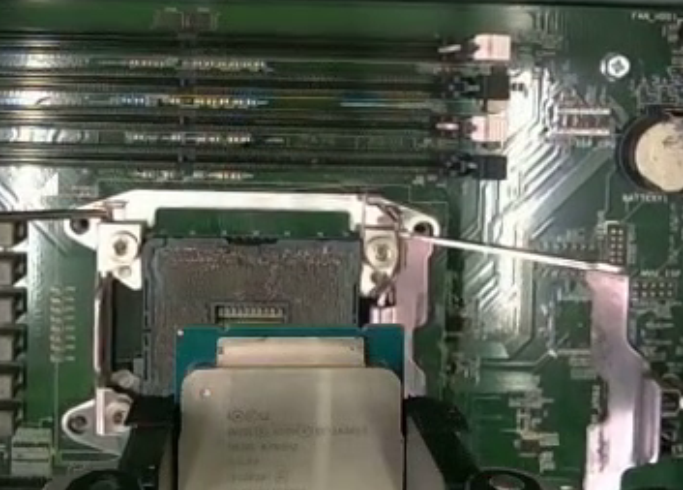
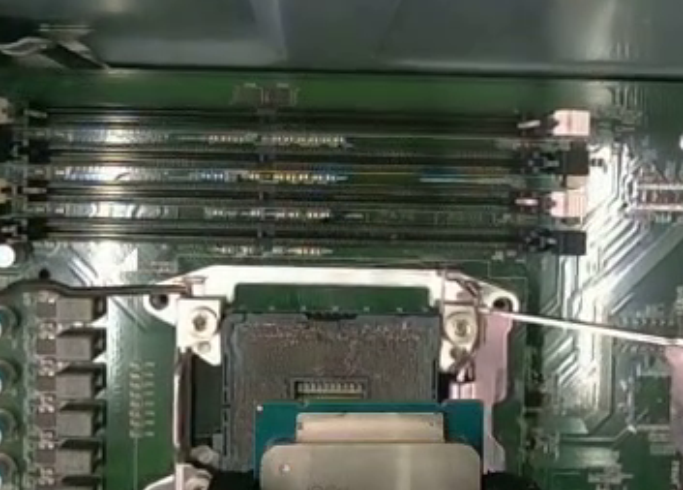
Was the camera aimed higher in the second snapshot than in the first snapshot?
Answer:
yes
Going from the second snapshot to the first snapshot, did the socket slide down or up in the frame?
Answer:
up
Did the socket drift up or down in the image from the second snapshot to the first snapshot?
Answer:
up
